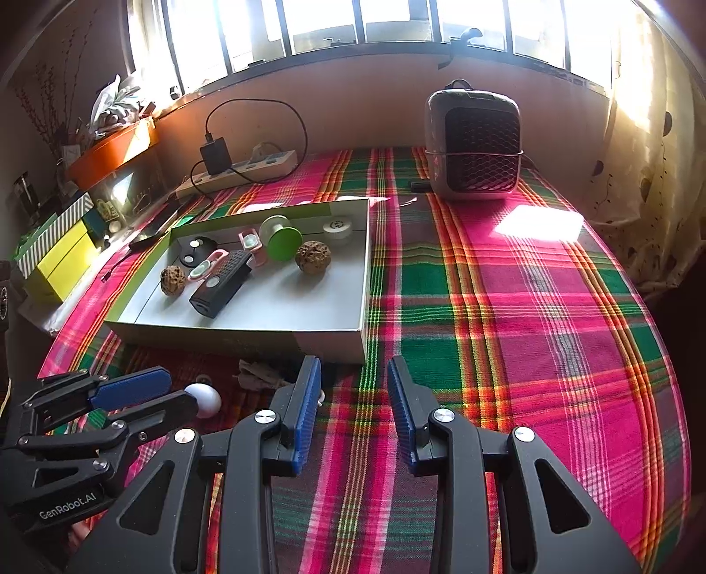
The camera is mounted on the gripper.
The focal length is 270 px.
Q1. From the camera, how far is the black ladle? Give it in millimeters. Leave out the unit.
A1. not in this picture

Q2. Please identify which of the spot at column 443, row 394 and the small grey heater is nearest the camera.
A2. spot at column 443, row 394

